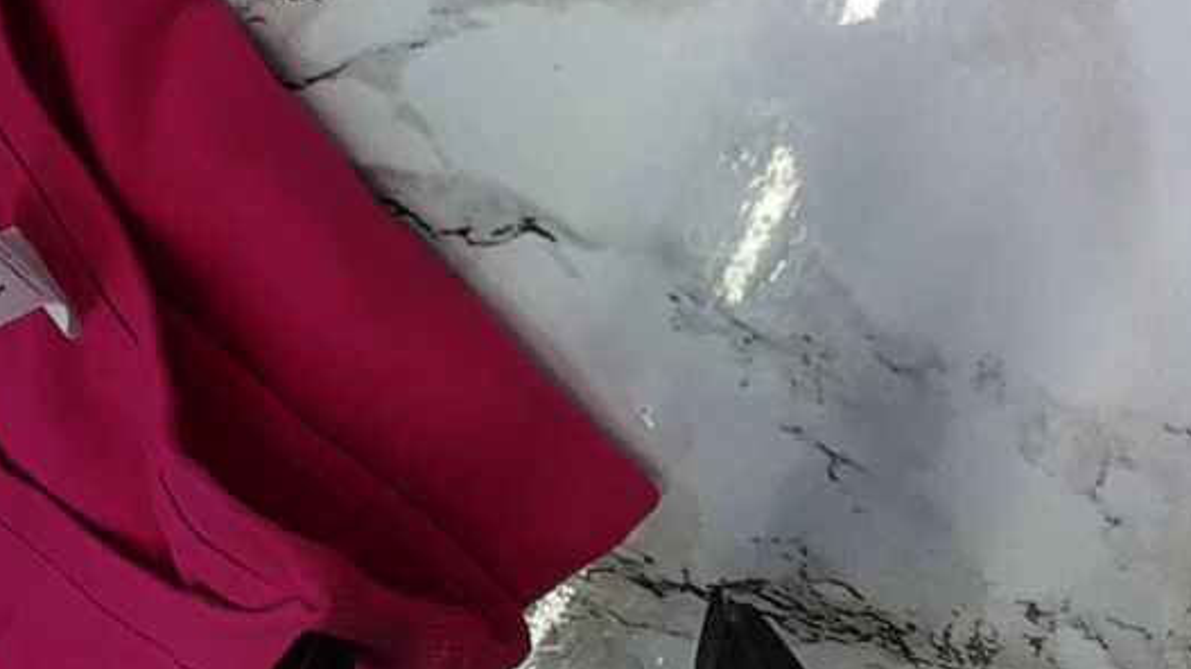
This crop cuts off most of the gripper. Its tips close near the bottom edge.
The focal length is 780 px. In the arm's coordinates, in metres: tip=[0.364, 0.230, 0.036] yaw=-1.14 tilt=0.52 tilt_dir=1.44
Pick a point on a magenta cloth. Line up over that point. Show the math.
Magenta cloth: pixel (288, 437)
Going straight down, the gripper lands at: (530, 636)
Offset right in the image ≈ -0.037 m
Offset up in the image ≈ 0.026 m
Image right, in the arm's axes = (cos(yaw), sin(yaw)) = (cos(-1.14), sin(-1.14)) = (0.418, -0.909)
Image up, in the arm's axes = (-sin(yaw), cos(yaw)) = (0.909, 0.418)
Move = offset right × image right + offset up × image up = -0.037 × (0.418, -0.909) + 0.026 × (0.909, 0.418) = (0.008, 0.045) m
Goal = tip + move = (0.364, 0.230) + (0.008, 0.045) = (0.372, 0.275) m
Length of the move = √(0.008² + 0.045²) = 0.046 m
Lined up to begin with (within 0.02 m)? 0.046 ≥ 0.02, so no
